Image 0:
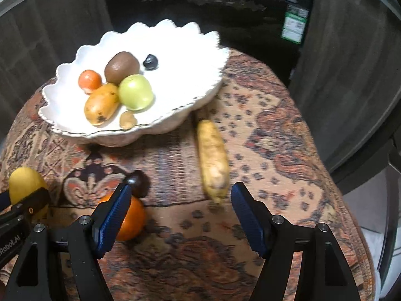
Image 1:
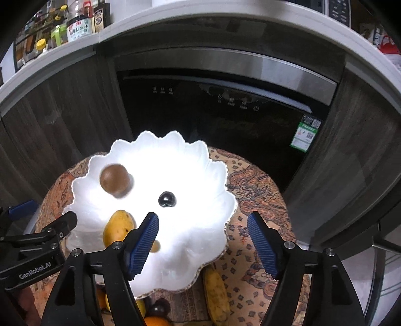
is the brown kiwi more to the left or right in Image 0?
Left
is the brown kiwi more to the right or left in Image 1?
Left
